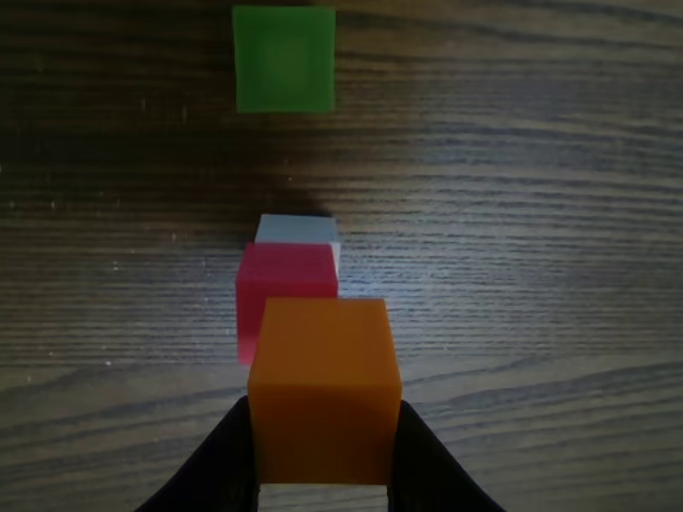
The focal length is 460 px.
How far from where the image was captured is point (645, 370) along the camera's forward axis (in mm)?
200

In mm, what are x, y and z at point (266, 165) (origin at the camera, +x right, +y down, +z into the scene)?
(-25, -30, 155)

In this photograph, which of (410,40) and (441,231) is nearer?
(410,40)

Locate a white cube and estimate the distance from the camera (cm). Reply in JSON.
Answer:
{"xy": [298, 229], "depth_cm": 15.0}

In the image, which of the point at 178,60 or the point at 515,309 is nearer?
the point at 178,60

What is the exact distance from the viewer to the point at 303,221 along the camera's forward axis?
6.18 inches

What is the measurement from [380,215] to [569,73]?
0.076 metres

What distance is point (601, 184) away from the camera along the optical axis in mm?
168

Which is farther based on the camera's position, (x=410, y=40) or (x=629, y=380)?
(x=629, y=380)

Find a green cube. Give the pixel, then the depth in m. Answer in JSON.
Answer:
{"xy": [285, 59], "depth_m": 0.117}

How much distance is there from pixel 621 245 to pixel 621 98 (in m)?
0.054

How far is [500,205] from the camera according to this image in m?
0.168

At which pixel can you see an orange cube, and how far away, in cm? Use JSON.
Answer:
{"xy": [323, 379], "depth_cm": 8.0}

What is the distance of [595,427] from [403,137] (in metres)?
0.157

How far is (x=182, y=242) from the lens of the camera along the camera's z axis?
16.1 centimetres

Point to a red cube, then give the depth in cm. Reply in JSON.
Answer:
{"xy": [286, 282], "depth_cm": 11.2}

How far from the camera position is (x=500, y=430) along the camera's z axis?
0.674ft

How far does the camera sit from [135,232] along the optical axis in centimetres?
15.8

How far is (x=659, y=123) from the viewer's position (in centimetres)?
16.2

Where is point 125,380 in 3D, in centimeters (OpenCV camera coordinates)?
(-8.6, 5.0, 17.9)

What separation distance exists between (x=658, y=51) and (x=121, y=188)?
0.182 meters
